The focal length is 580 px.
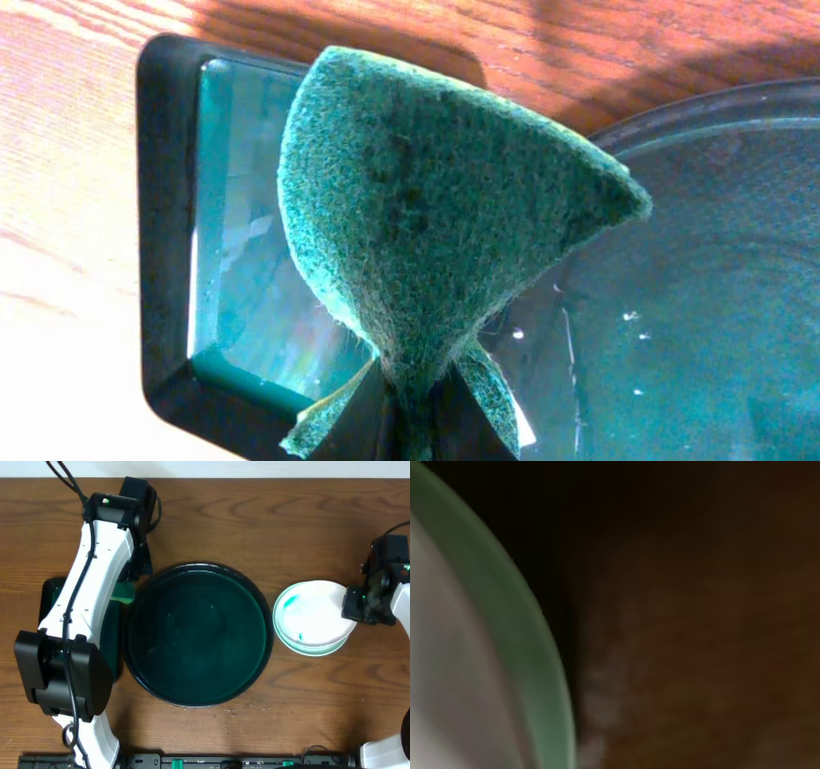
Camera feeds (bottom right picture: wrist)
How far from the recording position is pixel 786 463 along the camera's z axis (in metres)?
0.162

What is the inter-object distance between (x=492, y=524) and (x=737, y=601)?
2.77 inches

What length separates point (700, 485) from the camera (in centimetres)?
16.0

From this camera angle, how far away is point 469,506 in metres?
0.153

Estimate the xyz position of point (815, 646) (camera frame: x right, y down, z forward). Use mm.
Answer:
(56, 9, 174)

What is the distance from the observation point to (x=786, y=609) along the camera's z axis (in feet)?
0.558

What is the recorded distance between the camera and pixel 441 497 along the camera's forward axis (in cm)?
15.0

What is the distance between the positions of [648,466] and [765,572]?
4.3cm

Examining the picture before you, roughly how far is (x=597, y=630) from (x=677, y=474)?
0.047 meters

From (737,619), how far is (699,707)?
2.8cm

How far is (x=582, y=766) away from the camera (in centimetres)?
17.2

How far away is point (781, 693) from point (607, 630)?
5.4cm

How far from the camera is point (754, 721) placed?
176mm

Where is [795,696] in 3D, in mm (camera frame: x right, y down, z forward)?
(52, 24, 176)

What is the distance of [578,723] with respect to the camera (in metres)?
0.169

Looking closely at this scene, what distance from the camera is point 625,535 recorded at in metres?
0.160

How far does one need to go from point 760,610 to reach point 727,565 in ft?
0.053

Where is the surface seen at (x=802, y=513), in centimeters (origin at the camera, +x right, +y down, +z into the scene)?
(4.9, -2.7, 16.5)
